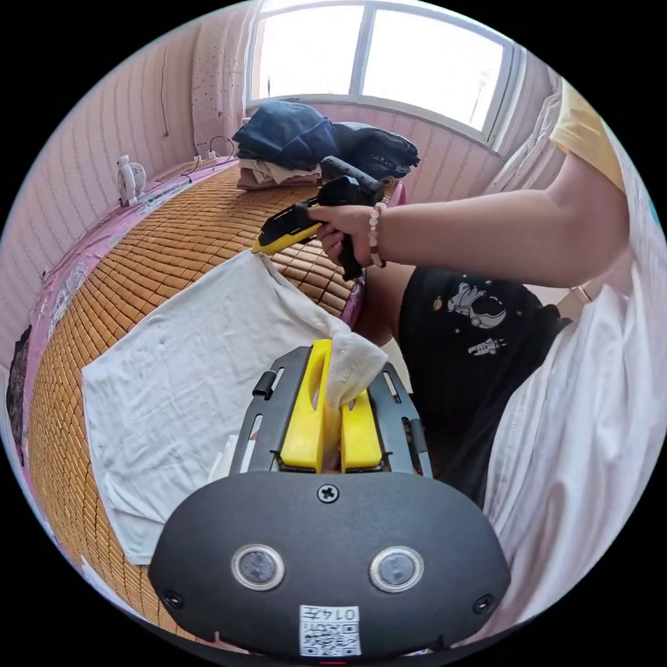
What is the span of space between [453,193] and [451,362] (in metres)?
1.675

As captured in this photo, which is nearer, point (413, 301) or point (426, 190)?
point (413, 301)

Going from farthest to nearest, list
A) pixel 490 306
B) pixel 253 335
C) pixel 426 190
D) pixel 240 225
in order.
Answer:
1. pixel 426 190
2. pixel 240 225
3. pixel 253 335
4. pixel 490 306

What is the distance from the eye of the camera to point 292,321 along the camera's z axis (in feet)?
0.860

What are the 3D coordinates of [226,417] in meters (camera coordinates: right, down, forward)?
(-0.130, 0.092, 0.202)

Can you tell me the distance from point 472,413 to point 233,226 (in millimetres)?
598

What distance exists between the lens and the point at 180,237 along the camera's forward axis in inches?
15.08

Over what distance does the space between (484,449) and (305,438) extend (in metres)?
0.193

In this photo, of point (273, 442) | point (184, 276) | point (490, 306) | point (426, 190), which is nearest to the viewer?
point (273, 442)

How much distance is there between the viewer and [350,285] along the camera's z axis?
0.350 meters

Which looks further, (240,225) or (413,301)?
(240,225)

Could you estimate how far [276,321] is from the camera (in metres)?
0.262

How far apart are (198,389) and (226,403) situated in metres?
0.045

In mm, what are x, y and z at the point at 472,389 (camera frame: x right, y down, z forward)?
(157, 56, 188)

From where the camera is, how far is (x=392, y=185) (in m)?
0.616

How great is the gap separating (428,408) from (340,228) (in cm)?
26.9

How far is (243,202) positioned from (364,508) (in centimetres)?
70.6

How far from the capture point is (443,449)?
8.27 inches

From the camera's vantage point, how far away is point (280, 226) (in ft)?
0.840

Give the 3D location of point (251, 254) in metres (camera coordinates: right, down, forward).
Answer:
(-0.145, -0.150, 0.305)

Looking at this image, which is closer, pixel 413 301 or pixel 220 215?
pixel 413 301

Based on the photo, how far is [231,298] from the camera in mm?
271

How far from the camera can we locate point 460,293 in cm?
22.1
